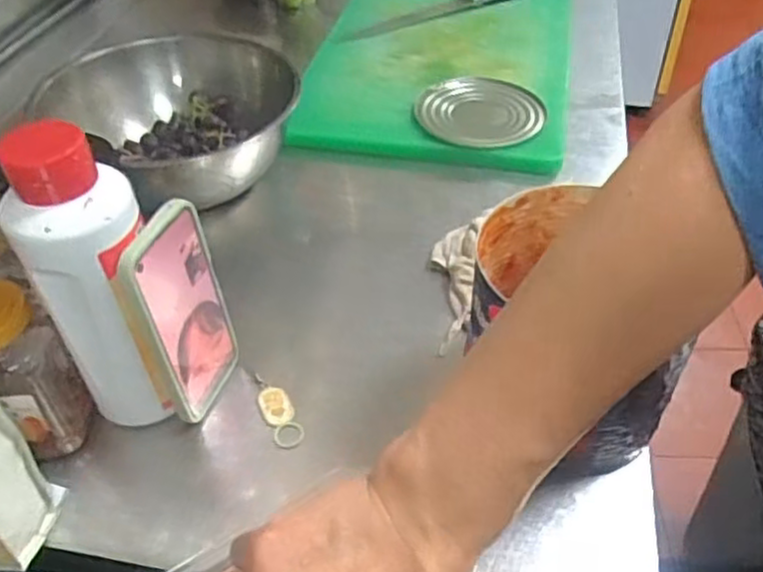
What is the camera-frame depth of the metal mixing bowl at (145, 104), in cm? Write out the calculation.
Edges: (27, 105), (296, 104)
True size across the line of sight ≈ 28.2 cm
Apparent size = √((296 − 27)² + (105 − 104)²) = 269 px
Focal length ≈ 700 px
Depth = focal length × true size ÷ apparent size = 700 × 28.2 ÷ 269 = 73.4 cm
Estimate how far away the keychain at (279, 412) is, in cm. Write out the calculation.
Edges: (257, 374), (290, 449)
True size across the line of sight ≈ 6.5 cm
Apparent size = √((290 − 257)² + (449 − 374)²) = 82 px
Depth = focal length × true size ÷ apparent size = 700 × 6.5 ÷ 82 = 55.5 cm
